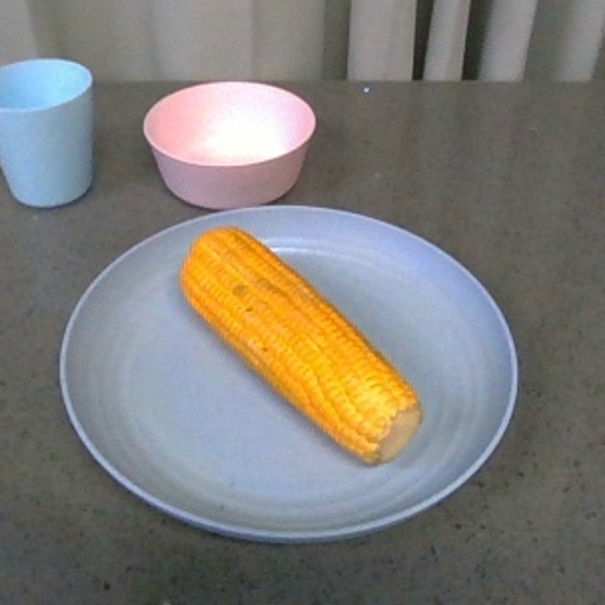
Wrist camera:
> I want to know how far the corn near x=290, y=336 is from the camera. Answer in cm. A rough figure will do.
37 centimeters.
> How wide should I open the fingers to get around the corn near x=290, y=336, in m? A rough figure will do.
0.05 meters.
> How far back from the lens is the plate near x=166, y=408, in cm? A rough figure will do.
39 centimeters.
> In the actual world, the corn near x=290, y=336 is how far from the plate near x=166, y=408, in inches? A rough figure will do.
3 inches.
